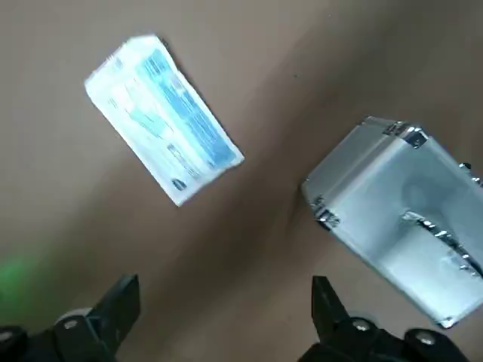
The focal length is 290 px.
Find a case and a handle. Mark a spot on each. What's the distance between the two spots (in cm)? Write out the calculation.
Case: pixel (389, 192), depth ≈ 33.6 cm
Handle: pixel (416, 218), depth ≈ 33.4 cm
Offset in the image plane ≈ 4.2 cm
Depth offset = 33.6 - 33.4 = 0.2 cm
Straight-line distance = √(offset in the image plane² + depth offset²) = √(4.2² + 0.2²) = 4.2 cm
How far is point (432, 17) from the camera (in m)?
0.420
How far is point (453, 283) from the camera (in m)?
0.363
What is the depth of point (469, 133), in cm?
46.5
